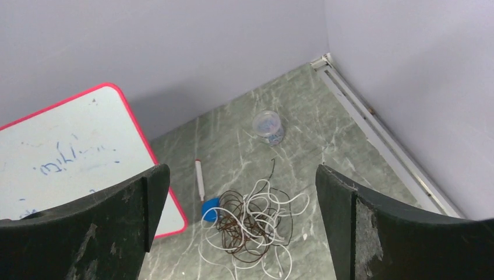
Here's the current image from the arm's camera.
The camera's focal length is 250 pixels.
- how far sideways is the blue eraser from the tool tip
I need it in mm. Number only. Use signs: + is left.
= +75
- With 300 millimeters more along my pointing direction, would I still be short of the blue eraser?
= no
